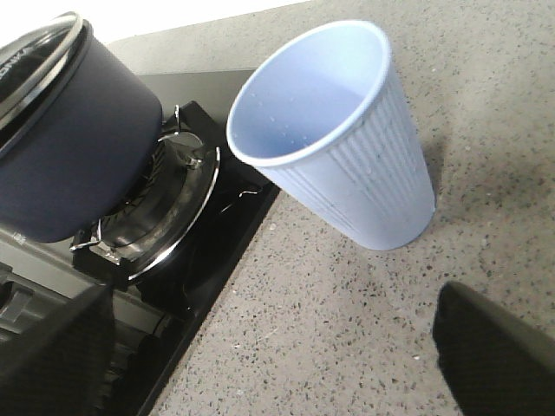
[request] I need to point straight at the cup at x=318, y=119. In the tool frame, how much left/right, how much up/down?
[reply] right 0.8 in, then up 1.2 in
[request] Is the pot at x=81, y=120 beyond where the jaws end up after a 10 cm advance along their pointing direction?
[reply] yep
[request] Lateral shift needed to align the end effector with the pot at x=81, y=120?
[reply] left 5.1 in
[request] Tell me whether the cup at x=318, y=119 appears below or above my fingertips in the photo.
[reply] above
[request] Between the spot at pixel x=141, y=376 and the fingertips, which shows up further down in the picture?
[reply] the spot at pixel x=141, y=376
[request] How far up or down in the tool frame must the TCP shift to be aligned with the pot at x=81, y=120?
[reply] up 0.8 in
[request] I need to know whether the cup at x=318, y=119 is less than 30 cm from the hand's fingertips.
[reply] yep
